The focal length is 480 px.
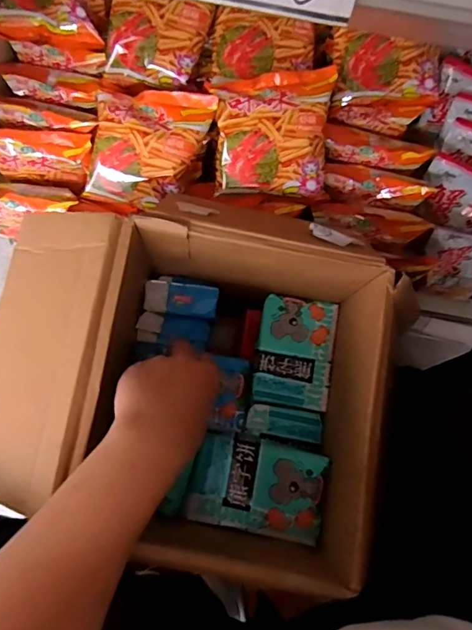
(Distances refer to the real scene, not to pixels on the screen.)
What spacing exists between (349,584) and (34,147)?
21.67 inches

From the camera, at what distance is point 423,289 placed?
2.123 ft

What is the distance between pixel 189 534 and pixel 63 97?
527mm

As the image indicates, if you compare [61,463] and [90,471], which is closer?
[90,471]

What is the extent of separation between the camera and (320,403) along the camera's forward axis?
564 mm

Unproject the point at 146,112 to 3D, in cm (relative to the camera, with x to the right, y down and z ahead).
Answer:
(-10.0, -22.6, 51.9)

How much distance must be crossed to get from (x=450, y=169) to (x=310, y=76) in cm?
21.5

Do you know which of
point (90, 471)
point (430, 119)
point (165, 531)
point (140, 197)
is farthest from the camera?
point (430, 119)

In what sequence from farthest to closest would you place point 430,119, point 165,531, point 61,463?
point 430,119, point 165,531, point 61,463

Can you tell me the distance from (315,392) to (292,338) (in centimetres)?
6.6

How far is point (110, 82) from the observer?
560mm

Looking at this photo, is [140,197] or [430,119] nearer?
[140,197]

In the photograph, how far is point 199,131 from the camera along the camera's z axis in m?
0.515

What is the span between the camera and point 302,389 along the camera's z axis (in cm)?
56.0

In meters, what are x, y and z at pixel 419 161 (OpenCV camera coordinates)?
(0.220, -0.184, 0.579)

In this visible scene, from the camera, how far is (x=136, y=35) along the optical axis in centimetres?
52.5

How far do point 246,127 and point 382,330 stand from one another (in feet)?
0.858

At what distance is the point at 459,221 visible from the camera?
2.069 feet

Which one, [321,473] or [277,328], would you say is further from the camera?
[277,328]

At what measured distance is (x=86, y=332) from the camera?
404 millimetres

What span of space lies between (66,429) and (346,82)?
492mm

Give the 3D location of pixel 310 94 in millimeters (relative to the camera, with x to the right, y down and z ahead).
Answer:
(81, -242, 517)

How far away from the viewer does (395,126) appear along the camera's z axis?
607mm
